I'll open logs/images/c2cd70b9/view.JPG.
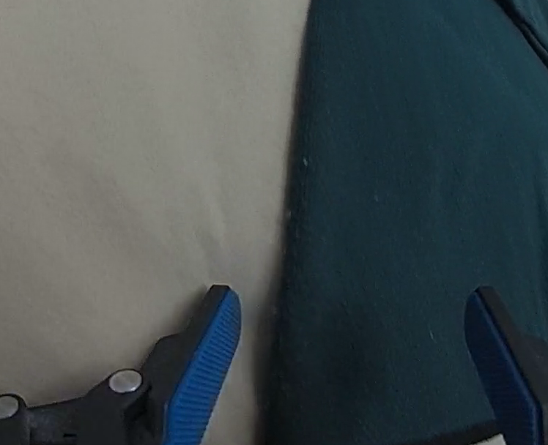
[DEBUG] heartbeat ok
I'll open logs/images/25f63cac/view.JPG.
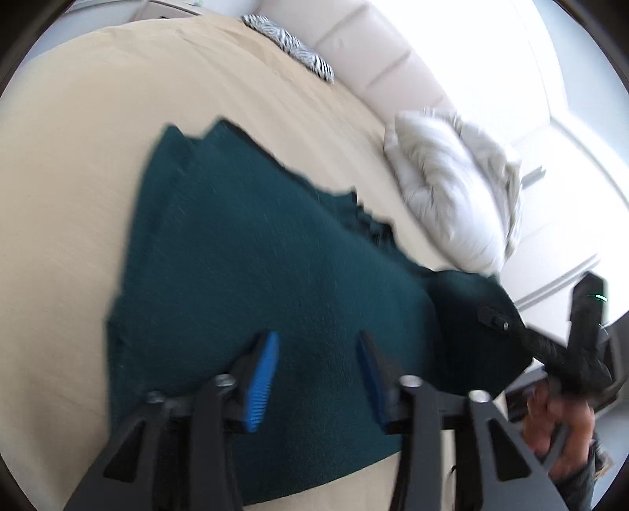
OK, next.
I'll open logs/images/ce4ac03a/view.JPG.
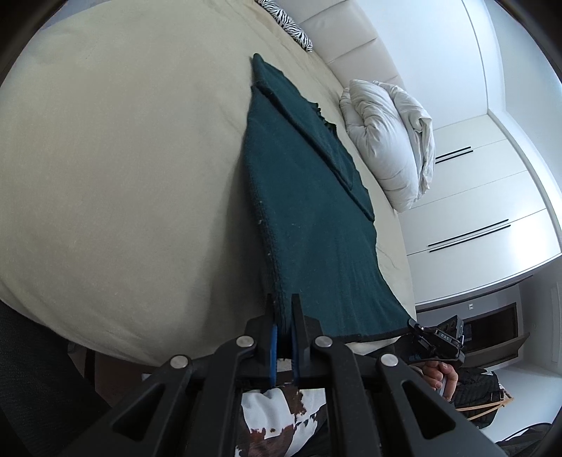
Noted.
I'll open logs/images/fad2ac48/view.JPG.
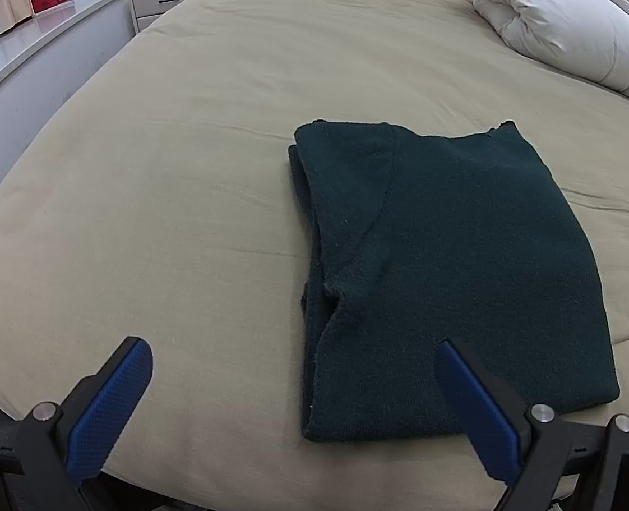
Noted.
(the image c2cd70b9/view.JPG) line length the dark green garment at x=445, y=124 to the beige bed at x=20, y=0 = 19.8 centimetres
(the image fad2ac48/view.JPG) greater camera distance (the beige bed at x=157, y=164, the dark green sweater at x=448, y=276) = the beige bed
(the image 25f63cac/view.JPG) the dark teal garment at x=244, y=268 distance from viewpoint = 13.2 centimetres
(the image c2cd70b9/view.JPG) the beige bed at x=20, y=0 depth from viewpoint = 10.8 centimetres
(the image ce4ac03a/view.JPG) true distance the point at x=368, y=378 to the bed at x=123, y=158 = 17.9 centimetres
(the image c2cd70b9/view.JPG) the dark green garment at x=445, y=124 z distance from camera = 21.4 centimetres
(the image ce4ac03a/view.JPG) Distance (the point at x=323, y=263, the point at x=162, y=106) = 25.2 centimetres
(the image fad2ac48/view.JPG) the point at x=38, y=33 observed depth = 91.7 centimetres
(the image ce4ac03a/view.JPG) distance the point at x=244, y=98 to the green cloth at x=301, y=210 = 17.1 centimetres
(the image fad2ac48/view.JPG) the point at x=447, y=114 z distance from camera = 36.1 centimetres
